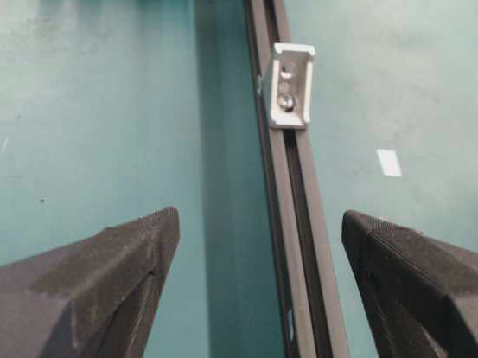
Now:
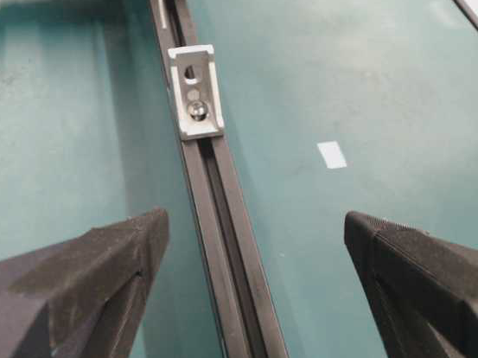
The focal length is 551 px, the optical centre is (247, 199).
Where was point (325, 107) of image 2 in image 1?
[388, 117]
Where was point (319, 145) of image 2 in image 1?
[379, 152]
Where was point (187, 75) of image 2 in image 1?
[283, 69]
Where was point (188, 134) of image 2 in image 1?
[277, 123]
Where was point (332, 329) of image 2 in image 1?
hidden
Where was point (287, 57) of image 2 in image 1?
[359, 63]
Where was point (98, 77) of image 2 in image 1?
[186, 49]
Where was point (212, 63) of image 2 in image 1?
[310, 63]
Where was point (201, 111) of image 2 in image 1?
[290, 104]
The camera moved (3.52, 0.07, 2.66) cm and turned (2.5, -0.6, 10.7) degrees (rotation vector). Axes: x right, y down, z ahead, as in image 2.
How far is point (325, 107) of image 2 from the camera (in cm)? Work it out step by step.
Match in image 1: (388, 117)
Lens distortion: small
Without the rotation = (388, 117) rotated by (-2.5, 0.6, -10.7) degrees = (378, 116)
Shift in x = 378 - 325 = 53 px
Pixels from centre = 378 - 247 = 131 px
Depth = (focal length * move right - pixels from centre * move ahead) / shift = (551 * 3.52 - 131 * 2.66) / 53 = (1939.52 - 348.46) / 53 = 1591.06 / 53 = 30.0 cm
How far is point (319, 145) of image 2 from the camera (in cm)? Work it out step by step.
Match in image 1: (379, 152)
Lens distortion: small
Without the rotation = (379, 152) rotated by (-2.5, 0.6, -10.7) degrees = (376, 152)
Shift in x = 376 - 319 = 57 px
Pixels from centre = 376 - 247 = 129 px
Depth = (focal length * move right - pixels from centre * move ahead) / shift = (551 * 3.52 - 129 * 2.66) / 57 = (1939.52 - 343.14) / 57 = 1596.38 / 57 = 28.0 cm
